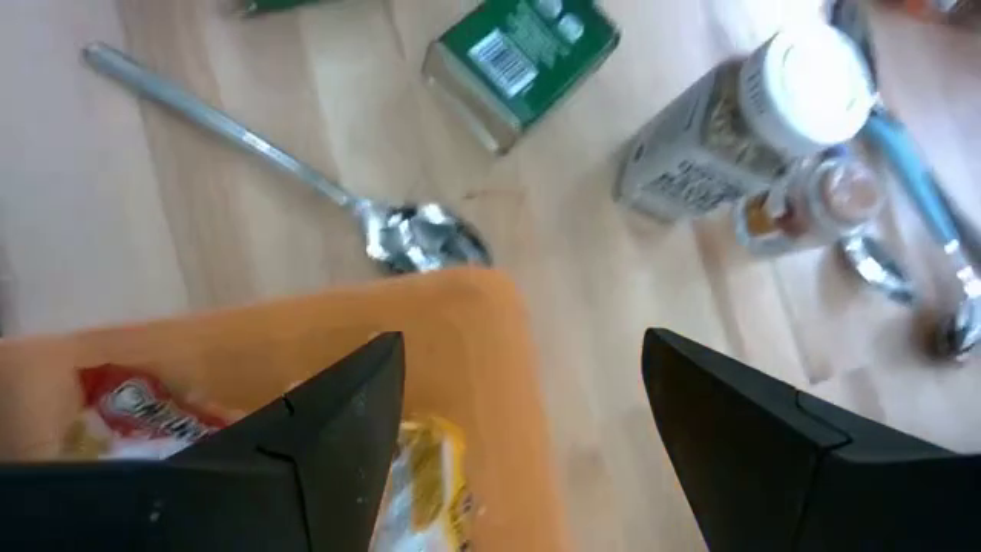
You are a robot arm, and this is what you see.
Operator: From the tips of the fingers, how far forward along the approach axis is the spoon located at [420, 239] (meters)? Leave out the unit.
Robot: 0.115
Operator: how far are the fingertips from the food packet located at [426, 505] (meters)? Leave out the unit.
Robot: 0.112
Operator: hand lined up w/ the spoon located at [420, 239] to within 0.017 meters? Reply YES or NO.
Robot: NO
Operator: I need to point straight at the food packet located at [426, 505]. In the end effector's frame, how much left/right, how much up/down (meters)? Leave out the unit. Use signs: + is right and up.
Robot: (-0.034, -0.093)
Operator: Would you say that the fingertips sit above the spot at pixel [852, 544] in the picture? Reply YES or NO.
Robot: YES
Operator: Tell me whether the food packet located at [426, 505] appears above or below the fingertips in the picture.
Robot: below
